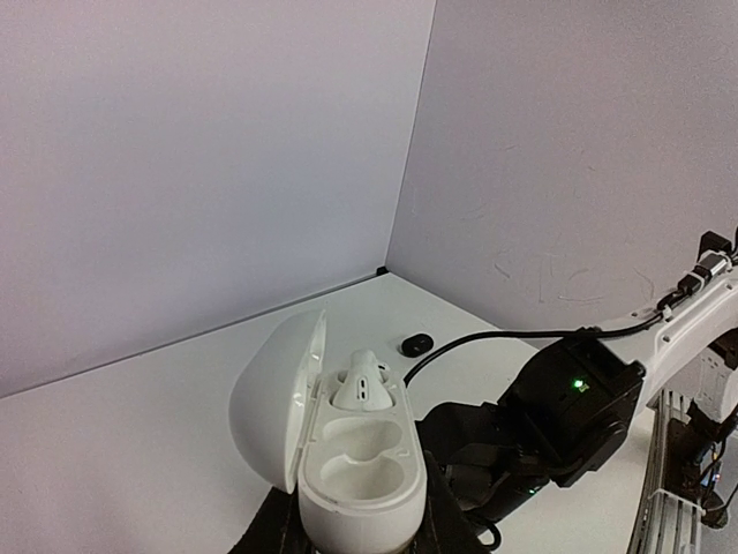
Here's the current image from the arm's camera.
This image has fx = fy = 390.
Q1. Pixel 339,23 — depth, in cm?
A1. 61.0 cm from the camera.

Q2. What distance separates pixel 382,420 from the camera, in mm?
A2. That's 80 mm.

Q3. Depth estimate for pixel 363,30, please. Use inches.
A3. About 25.8 in.

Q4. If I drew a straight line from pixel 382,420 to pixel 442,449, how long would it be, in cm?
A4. Best guess: 14.1 cm.

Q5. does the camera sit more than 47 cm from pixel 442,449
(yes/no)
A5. No

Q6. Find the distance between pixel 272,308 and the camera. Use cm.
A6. 77.8 cm, roughly.

